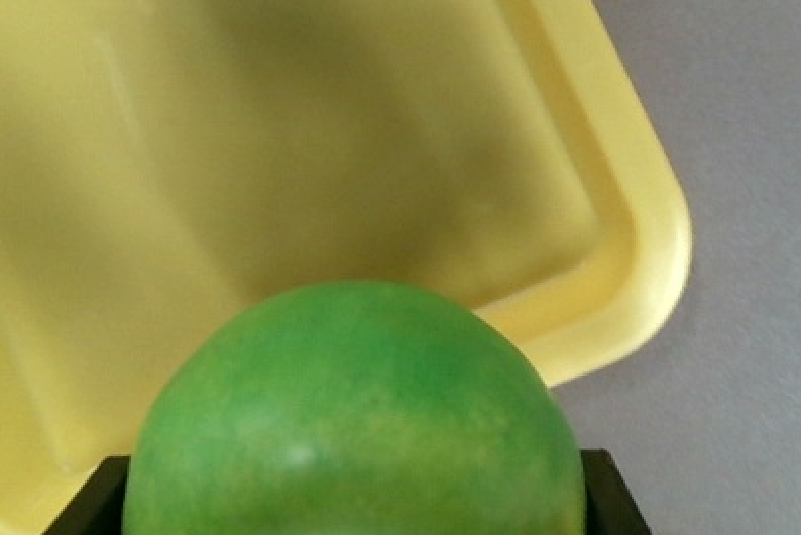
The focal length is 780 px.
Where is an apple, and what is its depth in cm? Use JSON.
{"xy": [358, 487], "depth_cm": 11.0}
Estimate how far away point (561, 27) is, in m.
0.21
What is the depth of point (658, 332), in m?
0.23
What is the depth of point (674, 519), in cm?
23.6
